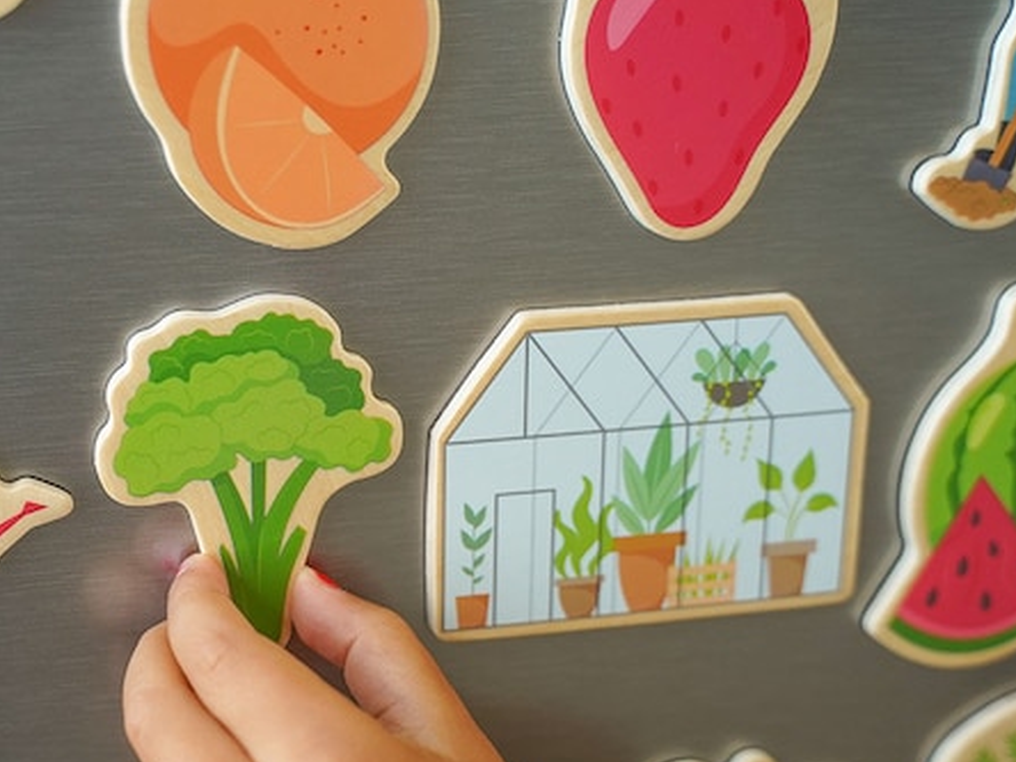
Operator: Distance, the point at [1003, 406] to the broccoli magnet at [248, 435]? Round it.
Robot: ~14 centimetres
Operator: Distance, the point at [527, 152] to the point at [804, 557]? Round it.
Robot: ~9 centimetres
Operator: Is it more than 46 centimetres from the camera to the broccoli magnet at [248, 435]?
Robot: no
